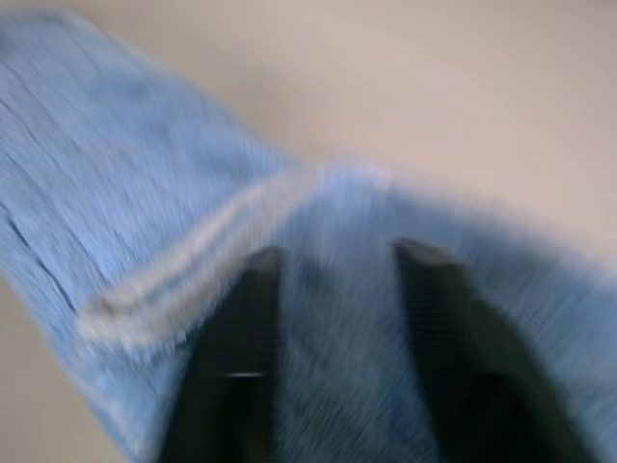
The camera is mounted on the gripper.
What's the spatial distance between the spot at pixel (185, 129) and the spot at pixel (338, 341)?
Options: 0.099 metres | 0.053 metres
0.099 metres
What is the Euclidean distance between the spot at pixel (387, 434) and the spot at pixel (182, 136)?
Options: 0.072 metres | 0.118 metres
0.118 metres
Quick one: depth of the spot at pixel (376, 186)?
Options: 0.089 metres | 0.125 metres
0.125 metres
